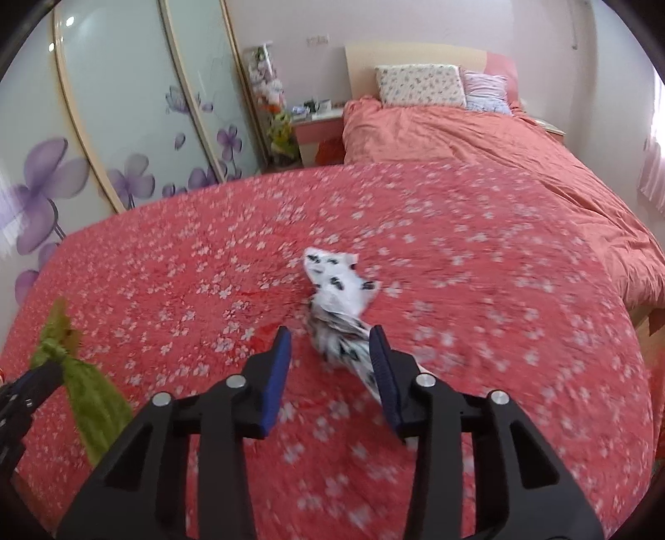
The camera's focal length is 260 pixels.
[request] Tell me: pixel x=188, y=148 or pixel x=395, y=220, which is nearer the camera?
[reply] pixel x=395, y=220
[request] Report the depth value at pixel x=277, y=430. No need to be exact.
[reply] 12 centimeters
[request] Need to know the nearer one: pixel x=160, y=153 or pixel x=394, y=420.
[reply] pixel x=394, y=420
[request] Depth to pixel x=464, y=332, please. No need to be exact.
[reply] 14 centimeters
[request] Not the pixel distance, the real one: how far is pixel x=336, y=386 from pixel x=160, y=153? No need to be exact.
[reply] 139 centimeters
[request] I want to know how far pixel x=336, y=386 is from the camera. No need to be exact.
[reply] 14 centimeters
